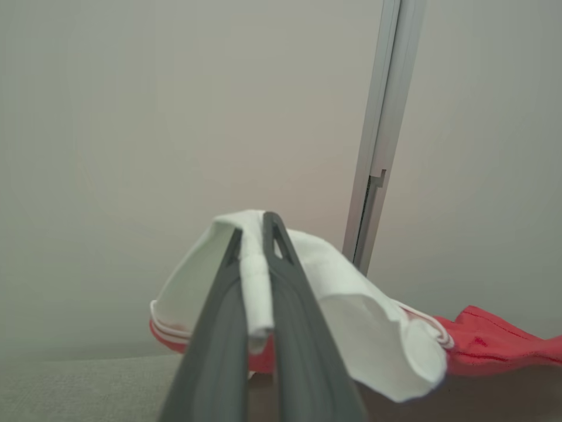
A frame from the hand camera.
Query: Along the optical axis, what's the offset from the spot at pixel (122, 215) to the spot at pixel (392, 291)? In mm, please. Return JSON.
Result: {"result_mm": 150}
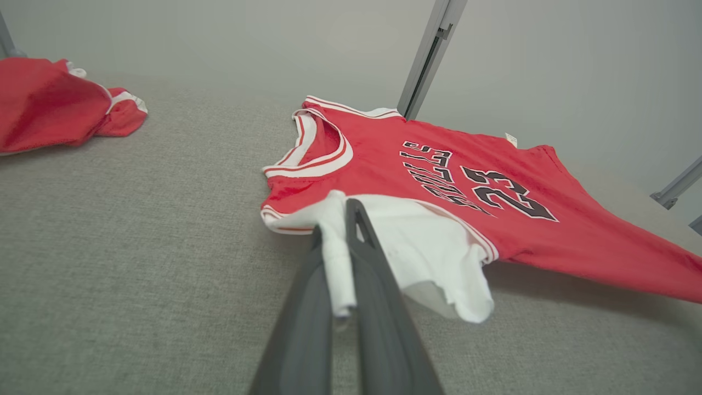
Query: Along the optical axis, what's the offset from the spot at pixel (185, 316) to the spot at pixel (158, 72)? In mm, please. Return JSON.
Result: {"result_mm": 494}
